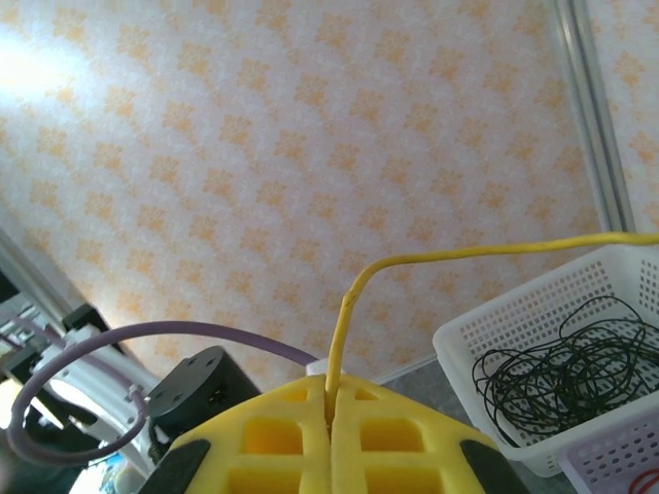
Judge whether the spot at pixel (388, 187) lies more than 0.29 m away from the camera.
yes

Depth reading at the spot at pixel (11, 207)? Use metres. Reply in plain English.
The camera is separated from the spot at pixel (11, 207) by 0.703 m.

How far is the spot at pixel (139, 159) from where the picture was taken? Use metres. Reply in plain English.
Relative to the camera, the spot at pixel (139, 159) sits at a depth of 0.680 m.

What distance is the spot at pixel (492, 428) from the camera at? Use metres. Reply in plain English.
The spot at pixel (492, 428) sits 0.470 m from the camera.

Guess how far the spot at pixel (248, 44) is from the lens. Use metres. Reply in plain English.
The camera is separated from the spot at pixel (248, 44) by 0.621 m.

